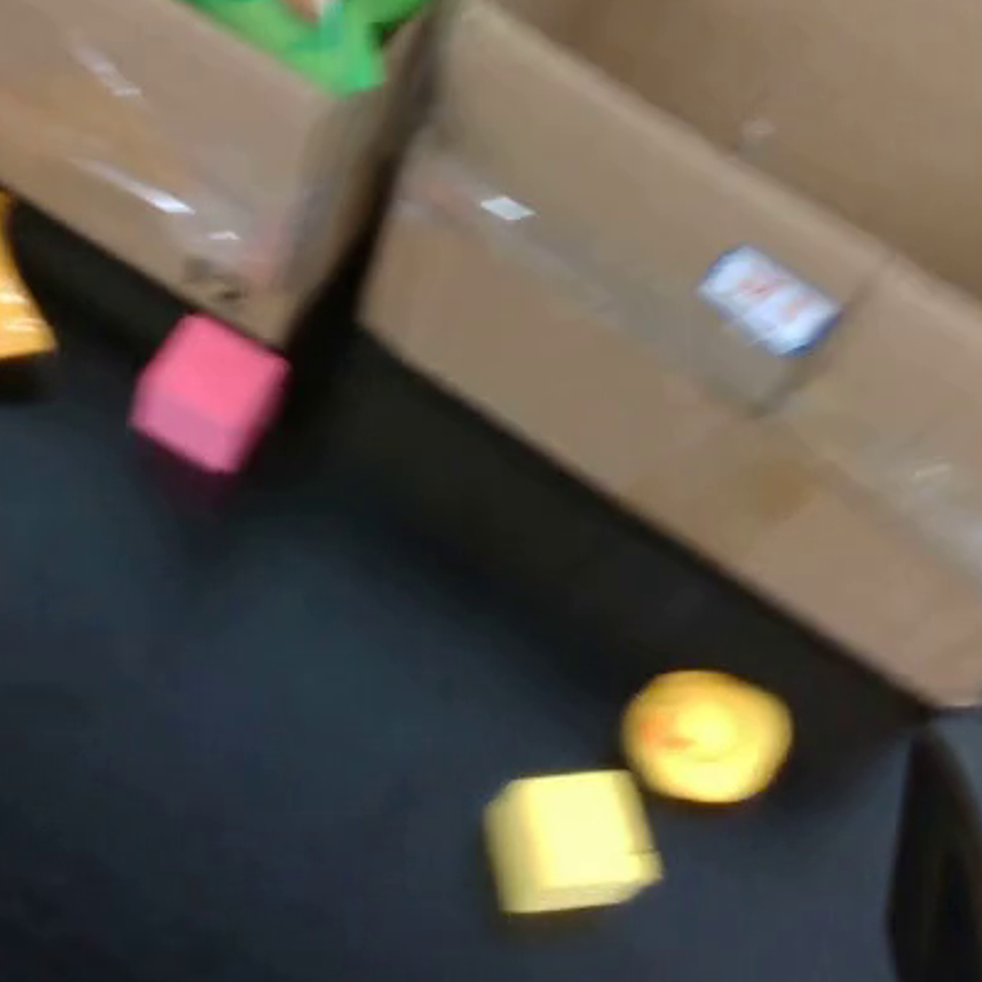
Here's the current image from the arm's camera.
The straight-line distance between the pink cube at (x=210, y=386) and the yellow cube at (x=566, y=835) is 202 millimetres.
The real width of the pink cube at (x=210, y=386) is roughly 47 millimetres.
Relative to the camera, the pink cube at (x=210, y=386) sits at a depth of 545 millimetres.
